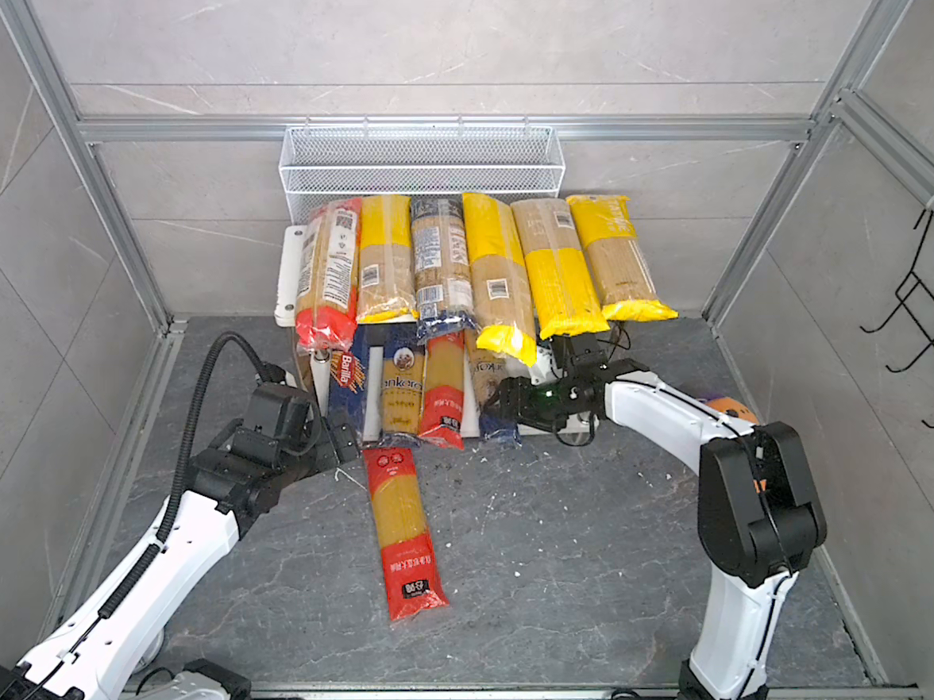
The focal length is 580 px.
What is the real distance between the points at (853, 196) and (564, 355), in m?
0.540
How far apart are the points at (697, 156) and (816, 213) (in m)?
0.217
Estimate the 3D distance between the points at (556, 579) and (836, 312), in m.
0.631
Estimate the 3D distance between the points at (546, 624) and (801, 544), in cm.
40.7
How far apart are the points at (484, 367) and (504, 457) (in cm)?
16.3
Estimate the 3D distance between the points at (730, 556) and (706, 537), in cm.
3.0
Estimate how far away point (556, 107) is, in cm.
92.7
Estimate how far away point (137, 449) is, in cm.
104.6
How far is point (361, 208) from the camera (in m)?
0.861
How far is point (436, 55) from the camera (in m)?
0.861
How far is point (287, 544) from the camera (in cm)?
91.9
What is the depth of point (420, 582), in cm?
84.5
